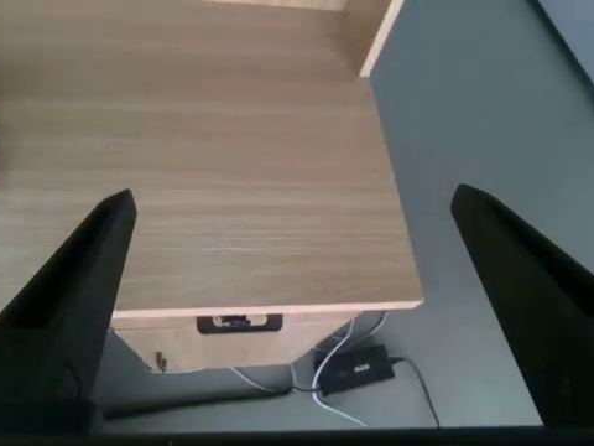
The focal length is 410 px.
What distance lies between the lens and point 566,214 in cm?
165.5

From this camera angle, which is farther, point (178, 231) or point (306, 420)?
point (306, 420)

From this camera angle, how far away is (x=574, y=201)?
170.3 centimetres

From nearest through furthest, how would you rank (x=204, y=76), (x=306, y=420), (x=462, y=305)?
(x=204, y=76) → (x=306, y=420) → (x=462, y=305)

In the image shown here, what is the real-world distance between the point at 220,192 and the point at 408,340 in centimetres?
98.4

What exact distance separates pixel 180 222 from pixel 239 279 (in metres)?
0.097

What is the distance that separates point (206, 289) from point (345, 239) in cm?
18.2

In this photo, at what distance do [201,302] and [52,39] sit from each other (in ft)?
1.458

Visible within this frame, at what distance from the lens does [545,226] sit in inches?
63.00

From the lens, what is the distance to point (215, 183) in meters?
0.496

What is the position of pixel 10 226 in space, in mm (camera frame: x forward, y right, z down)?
(409, -312, 4)

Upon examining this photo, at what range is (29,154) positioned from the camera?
0.453 meters

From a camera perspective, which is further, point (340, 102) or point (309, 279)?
point (340, 102)

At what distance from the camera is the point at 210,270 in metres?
0.444

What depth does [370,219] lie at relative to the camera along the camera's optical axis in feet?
1.736

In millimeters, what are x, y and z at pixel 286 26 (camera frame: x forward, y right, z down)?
(663, -18, -324)

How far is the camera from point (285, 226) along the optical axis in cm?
49.2

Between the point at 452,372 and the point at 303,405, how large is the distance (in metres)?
0.488

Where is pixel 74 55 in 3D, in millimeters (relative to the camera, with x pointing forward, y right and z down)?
(538, -314, -238)

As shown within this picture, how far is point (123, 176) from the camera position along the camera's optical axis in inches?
18.45

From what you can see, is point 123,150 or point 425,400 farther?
point 425,400

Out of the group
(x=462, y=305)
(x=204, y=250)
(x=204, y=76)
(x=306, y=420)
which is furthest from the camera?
(x=462, y=305)

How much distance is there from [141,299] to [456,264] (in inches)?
49.45
